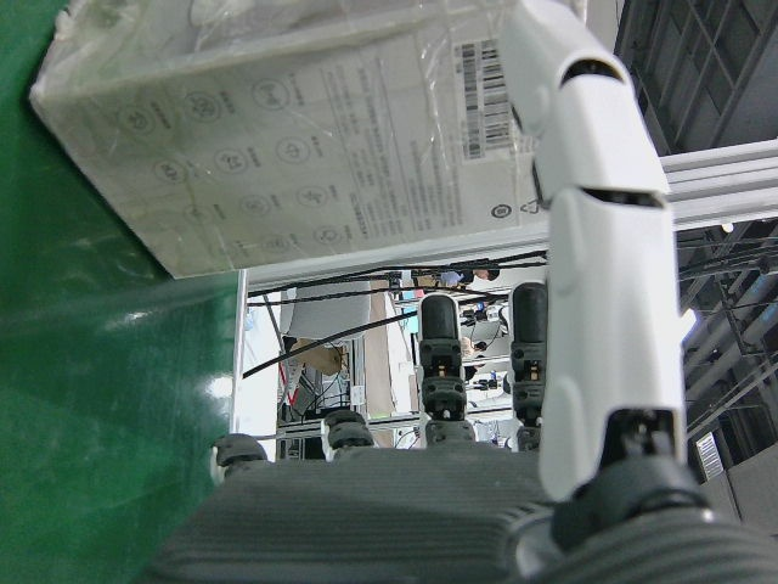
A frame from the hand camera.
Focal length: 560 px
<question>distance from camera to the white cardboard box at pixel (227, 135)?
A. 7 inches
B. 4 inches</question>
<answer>A.</answer>
